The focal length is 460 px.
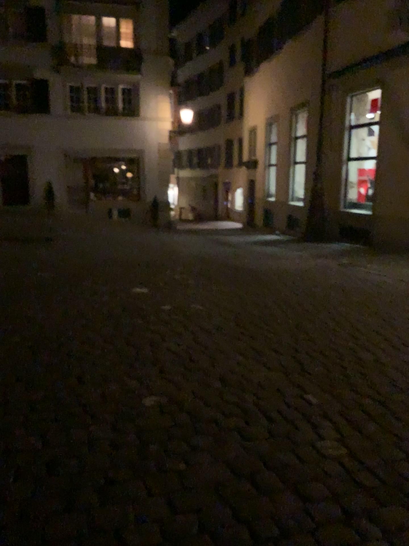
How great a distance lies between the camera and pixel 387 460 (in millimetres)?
2289

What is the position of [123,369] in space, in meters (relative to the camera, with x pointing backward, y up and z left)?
(-3.28, -0.73, 0.57)

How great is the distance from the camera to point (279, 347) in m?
3.84

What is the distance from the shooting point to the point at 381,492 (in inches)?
80.3

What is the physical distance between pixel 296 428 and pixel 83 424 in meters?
1.18

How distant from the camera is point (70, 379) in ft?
10.1

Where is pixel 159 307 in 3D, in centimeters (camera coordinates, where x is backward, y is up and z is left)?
(-491, -43, 47)

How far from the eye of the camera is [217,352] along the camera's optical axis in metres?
3.69

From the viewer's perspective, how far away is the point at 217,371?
3.31 m

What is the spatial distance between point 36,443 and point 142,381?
89 centimetres

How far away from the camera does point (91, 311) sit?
466 centimetres

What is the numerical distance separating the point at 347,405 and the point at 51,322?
2740mm

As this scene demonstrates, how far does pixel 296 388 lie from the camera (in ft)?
10.0

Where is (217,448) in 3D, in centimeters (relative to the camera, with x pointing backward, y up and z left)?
(-234, -92, -7)

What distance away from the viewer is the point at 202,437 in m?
2.43
